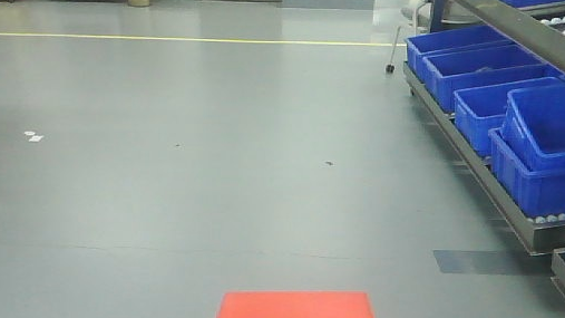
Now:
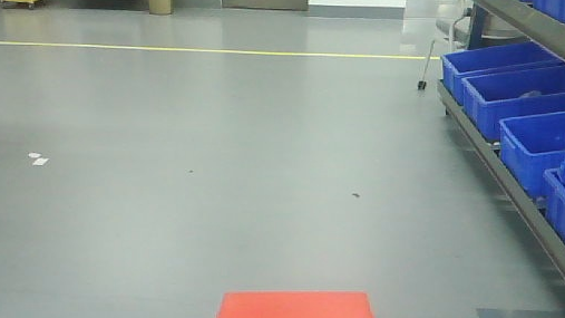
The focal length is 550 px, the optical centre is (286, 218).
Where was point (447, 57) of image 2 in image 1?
[410, 40]
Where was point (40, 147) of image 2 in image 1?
[34, 126]
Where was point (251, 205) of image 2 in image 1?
[234, 173]
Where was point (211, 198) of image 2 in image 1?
[197, 167]
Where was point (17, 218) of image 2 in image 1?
[19, 186]
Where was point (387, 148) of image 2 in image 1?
[357, 124]
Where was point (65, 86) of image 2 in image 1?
[52, 72]
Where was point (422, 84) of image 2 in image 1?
[390, 67]
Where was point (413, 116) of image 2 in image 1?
[381, 96]
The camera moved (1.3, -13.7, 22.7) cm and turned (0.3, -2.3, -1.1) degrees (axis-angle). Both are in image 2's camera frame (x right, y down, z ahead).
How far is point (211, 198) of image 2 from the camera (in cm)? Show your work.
In image 1: (197, 167)
Lens distortion: small
Corrected for the turn = (197, 167) rotated by (-0.3, 2.3, 1.1) degrees = (221, 169)
Shift in y = 169 - 198 = -29 px
Pixels from centre = 169 - 218 = -49 px
Depth = (focal length × move down - pixels from centre × move ahead) / shift = (550 × (-13.7) - (-49) × 22.7) / (-29) = (-7535 - (-1112.3)) / (-29) = -6422.7 / (-29) = 221.5 cm
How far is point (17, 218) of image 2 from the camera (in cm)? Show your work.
In image 1: (19, 186)
Lens distortion: small
Corrected for the turn = (19, 186) rotated by (-0.3, 2.3, 1.1) degrees = (46, 185)
Shift in y = 185 - 218 = -33 px
Pixels from centre = 185 - 218 = -33 px
Depth = (focal length × move down - pixels from centre × move ahead) / shift = (550 × (-13.7) - (-33) × 22.7) / (-33) = (-7535 - (-749.1)) / (-33) = -6785.9 / (-33) = 205.6 cm
